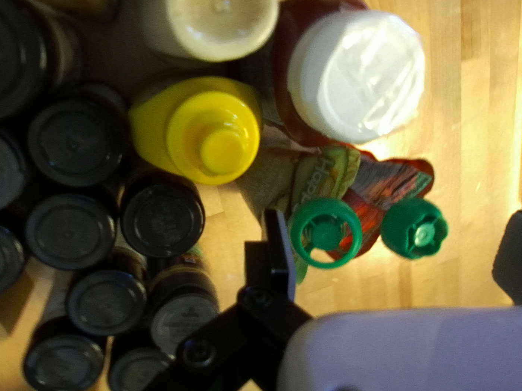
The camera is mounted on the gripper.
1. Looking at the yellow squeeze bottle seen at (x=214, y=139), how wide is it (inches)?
1.8 in
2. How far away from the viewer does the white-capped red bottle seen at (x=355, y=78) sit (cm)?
15.7 cm
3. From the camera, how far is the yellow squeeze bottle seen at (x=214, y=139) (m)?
0.147 m
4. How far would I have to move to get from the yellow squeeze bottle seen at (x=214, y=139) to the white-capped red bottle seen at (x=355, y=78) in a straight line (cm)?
6.2 cm
